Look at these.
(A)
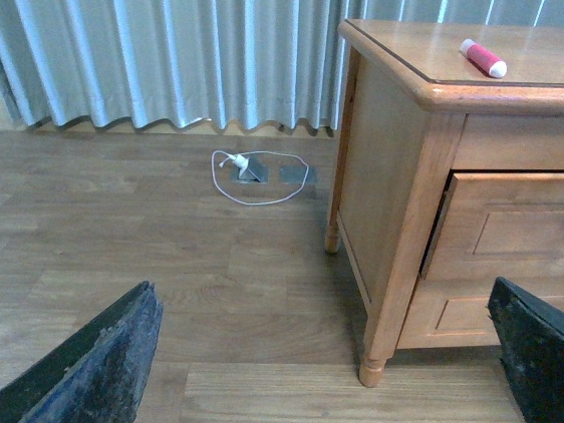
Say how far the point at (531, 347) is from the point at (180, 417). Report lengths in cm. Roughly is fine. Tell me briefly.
~66 cm
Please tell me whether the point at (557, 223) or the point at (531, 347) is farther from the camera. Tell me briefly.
I'd go with the point at (557, 223).
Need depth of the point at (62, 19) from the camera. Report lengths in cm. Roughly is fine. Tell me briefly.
It's roughly 138 cm from the lens.
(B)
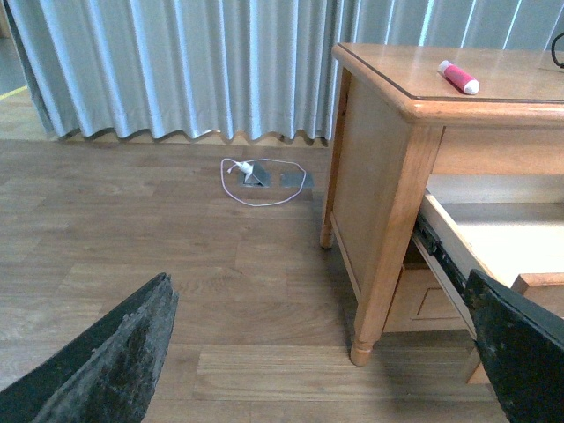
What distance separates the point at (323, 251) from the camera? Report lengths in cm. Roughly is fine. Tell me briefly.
I'd say 101 cm.
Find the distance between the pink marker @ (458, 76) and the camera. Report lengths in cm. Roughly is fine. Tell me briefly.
I'd estimate 41 cm.
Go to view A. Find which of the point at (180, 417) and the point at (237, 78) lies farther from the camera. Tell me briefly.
Looks like the point at (237, 78).
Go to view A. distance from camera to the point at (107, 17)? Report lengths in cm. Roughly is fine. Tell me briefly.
The point at (107, 17) sits about 137 cm away.
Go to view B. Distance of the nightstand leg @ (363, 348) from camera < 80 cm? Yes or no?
Yes
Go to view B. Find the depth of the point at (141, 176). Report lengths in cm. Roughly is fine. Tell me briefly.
Its depth is about 135 cm.
